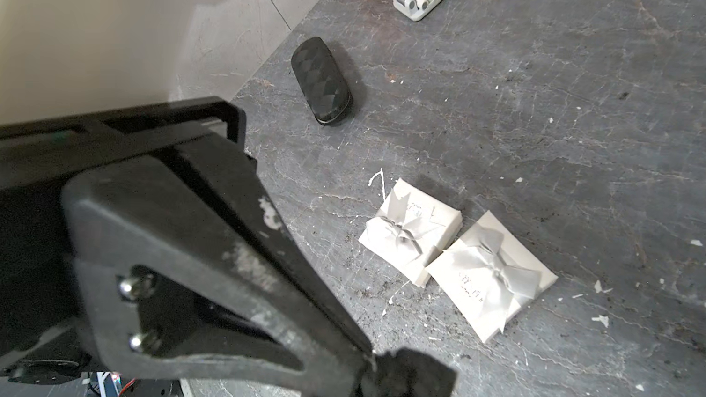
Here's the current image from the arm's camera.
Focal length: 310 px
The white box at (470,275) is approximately 7.0 cm in width.
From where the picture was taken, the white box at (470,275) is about 25.7 cm away.
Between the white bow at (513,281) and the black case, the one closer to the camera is the white bow.
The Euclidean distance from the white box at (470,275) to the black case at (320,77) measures 31.4 cm.
